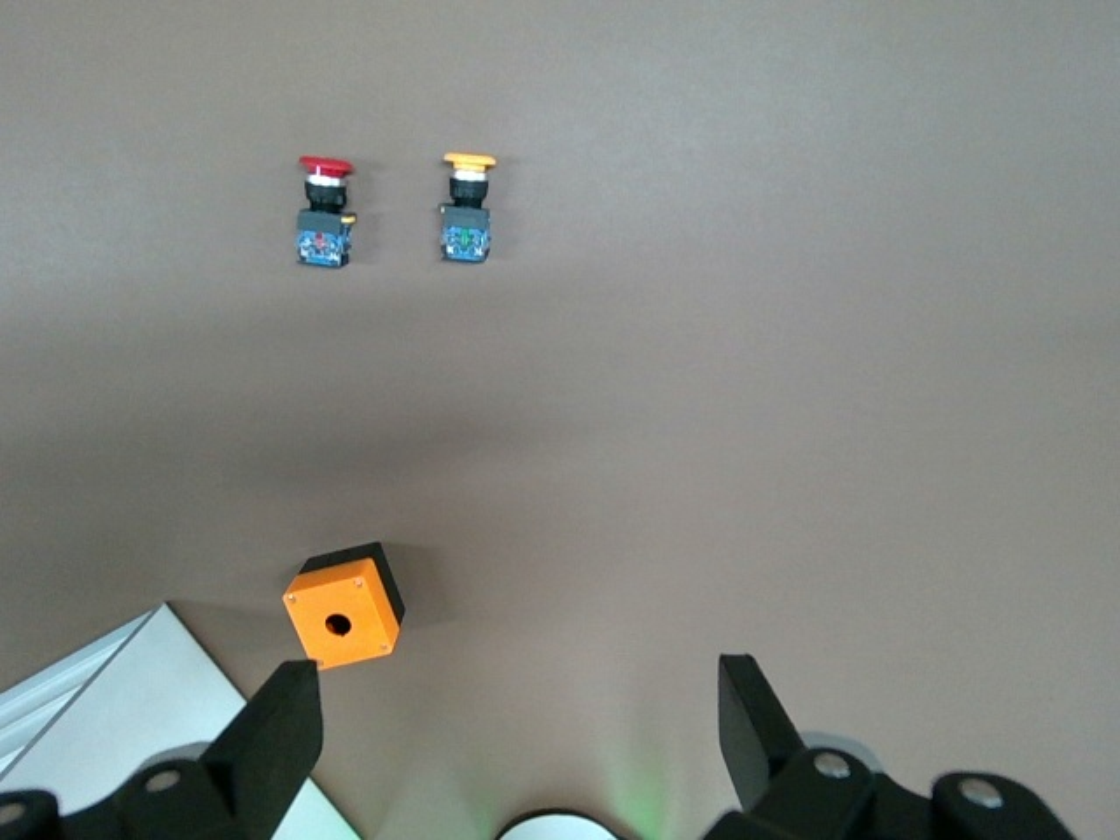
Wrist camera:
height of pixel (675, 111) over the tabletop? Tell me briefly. Measured up from the tabletop, pixel (675, 111) is at 0.0 inches.
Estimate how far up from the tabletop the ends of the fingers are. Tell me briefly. The tool tip's height over the tabletop is 16.5 inches.
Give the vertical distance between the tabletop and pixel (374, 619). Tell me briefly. Pixel (374, 619) is 2.4 inches above the tabletop.
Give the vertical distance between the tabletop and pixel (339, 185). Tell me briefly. Pixel (339, 185) is 0.9 inches above the tabletop.
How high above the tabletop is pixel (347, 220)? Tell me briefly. Measured up from the tabletop, pixel (347, 220) is at 0.7 inches.
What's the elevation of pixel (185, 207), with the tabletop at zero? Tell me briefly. Pixel (185, 207) is 0.0 inches above the tabletop.
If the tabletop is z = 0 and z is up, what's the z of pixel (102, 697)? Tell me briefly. Relative to the tabletop, the height of pixel (102, 697) is 4.8 inches.
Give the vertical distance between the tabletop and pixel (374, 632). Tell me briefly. Relative to the tabletop, the height of pixel (374, 632) is 2.4 inches.
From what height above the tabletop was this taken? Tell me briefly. The camera is 22.0 inches above the tabletop.
